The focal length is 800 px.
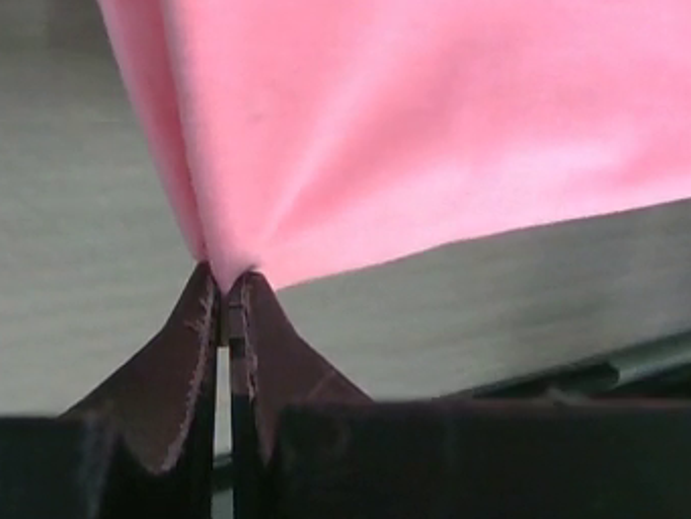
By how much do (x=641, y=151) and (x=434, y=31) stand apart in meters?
0.074

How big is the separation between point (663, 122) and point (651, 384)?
26.6 centimetres

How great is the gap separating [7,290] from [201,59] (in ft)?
0.296

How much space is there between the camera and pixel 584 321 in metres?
0.394

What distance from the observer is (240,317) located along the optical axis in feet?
0.390

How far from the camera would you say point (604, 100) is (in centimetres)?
22.0

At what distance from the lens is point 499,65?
0.202m

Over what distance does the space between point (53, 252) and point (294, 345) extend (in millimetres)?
121

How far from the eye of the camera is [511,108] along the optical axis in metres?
0.204

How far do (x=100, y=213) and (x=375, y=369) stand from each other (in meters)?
0.145

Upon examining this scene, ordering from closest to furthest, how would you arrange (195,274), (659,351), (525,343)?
(195,274) < (525,343) < (659,351)

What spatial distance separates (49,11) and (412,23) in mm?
84

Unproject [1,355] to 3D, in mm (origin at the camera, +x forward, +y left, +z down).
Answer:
(211, 94, 27)

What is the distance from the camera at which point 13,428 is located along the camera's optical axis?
0.108ft

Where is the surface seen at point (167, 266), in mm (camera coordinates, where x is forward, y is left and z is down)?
(229, 52, 2)

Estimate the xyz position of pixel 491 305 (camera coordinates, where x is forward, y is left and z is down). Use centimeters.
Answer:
(34.0, -5.9, 1.8)

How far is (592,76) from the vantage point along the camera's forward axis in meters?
0.218

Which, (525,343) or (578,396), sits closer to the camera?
(525,343)

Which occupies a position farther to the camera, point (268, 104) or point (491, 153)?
point (491, 153)

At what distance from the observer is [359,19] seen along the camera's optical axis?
0.586ft

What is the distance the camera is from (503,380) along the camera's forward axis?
37.9cm

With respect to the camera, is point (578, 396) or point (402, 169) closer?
point (402, 169)

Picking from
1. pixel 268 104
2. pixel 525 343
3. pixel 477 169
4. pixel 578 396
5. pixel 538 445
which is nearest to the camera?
pixel 538 445
